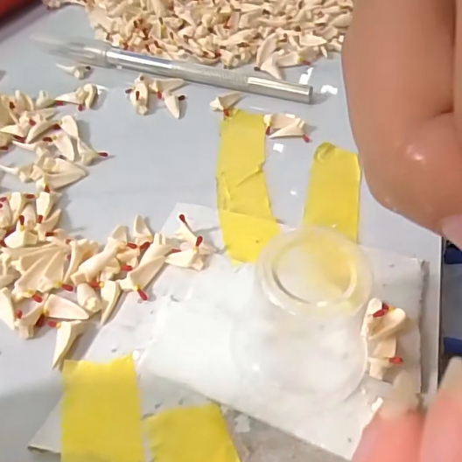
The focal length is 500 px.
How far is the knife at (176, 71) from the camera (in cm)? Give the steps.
Edges: (36, 41), (312, 90)
Real span across the line of sight ≈ 13.7 cm
Span in pixels = √((312 - 36)² + (90 - 41)²) = 280 px
Distance = focal length · real span / span in pixels = 500 · 13.7 / 280 = 24.5 cm
